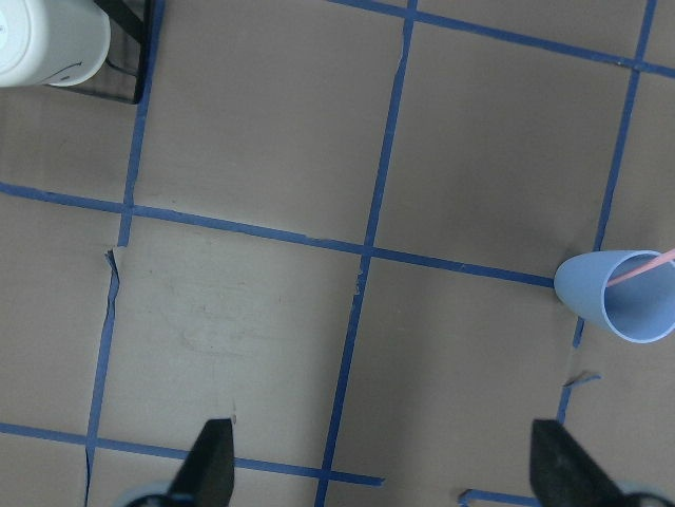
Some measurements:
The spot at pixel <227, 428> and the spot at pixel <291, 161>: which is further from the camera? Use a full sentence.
Of the two, the spot at pixel <227, 428> and the spot at pixel <291, 161>, the farther is the spot at pixel <291, 161>.
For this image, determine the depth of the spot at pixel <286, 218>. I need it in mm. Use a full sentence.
The z-distance from the camera to the spot at pixel <286, 218> is 494 mm.
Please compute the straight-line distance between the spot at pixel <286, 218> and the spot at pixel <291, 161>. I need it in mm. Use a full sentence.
Measured point to point, the spot at pixel <286, 218> and the spot at pixel <291, 161> are 57 mm apart.
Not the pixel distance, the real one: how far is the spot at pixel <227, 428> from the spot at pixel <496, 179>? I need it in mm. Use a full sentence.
The straight-line distance between the spot at pixel <227, 428> and the spot at pixel <496, 179> is 433 mm.
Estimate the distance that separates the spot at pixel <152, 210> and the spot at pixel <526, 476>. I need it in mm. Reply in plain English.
Straight-line distance, the spot at pixel <152, 210> to the spot at pixel <526, 476>: 485 mm.
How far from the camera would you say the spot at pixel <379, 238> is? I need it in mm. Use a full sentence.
The photo places the spot at pixel <379, 238> at a depth of 502 mm.
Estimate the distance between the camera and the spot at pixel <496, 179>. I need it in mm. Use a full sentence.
The estimated depth of the spot at pixel <496, 179> from the camera is 506 mm.
